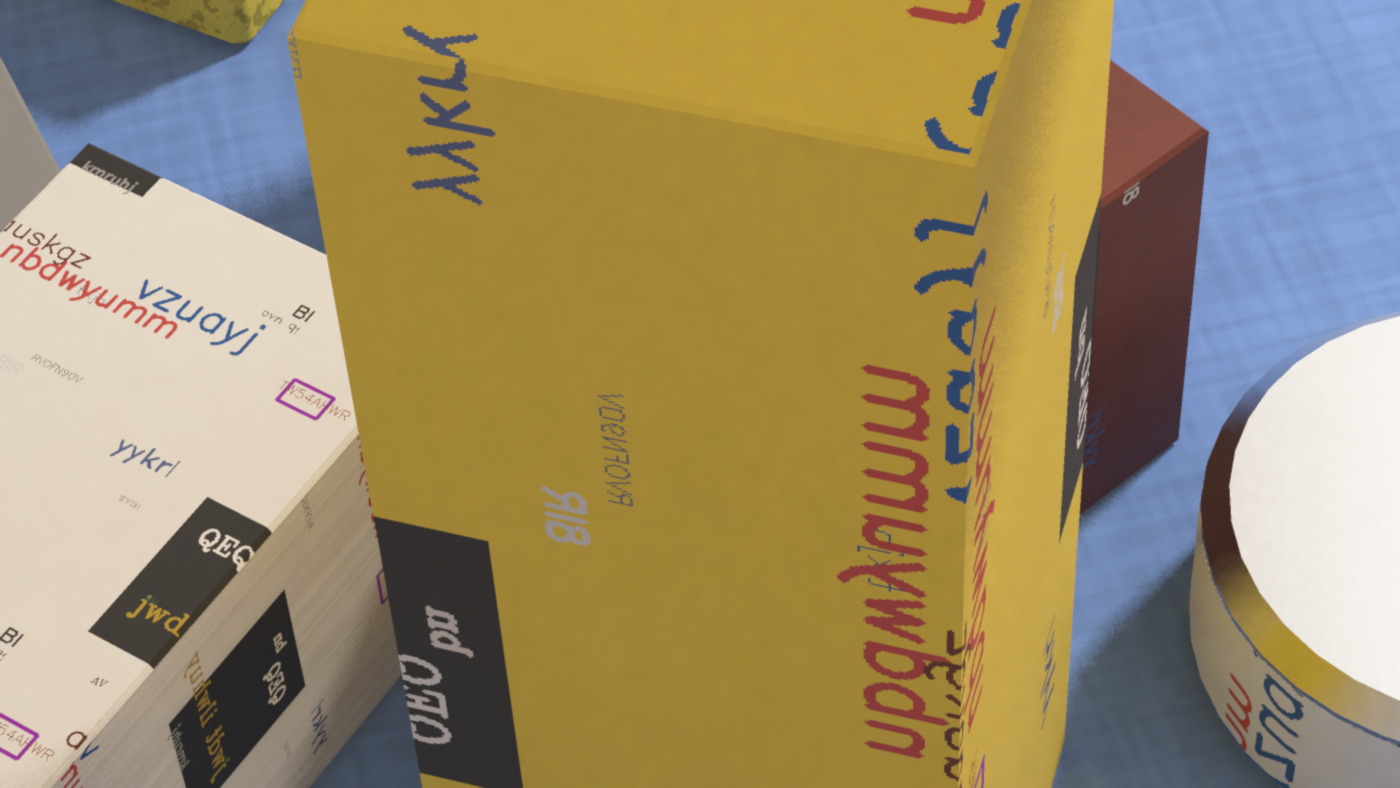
I'd like the distance from the camera to the spot at pixel (1269, 249).
Answer: about 0.621 meters
Figure out whether the spot at pixel (217, 528) or the spot at pixel (616, 71) is nearer the camera.
Answer: the spot at pixel (616, 71)
What's the z-distance of the spot at pixel (958, 612) from the camera?
Answer: about 0.414 meters
The spot at pixel (965, 242) — depth?
Answer: about 0.365 meters
I need the actual distance from the spot at pixel (835, 596) to the spot at pixel (958, 612), not the on-screen one.
Answer: about 0.015 meters
what depth is the spot at pixel (835, 596) at
Answer: about 0.419 meters
Camera distance of the spot at pixel (1054, 288)?
Answer: about 0.435 meters
How much is the distance from the spot at pixel (1269, 249) to the spot at pixel (616, 71)?
Answer: about 0.277 meters
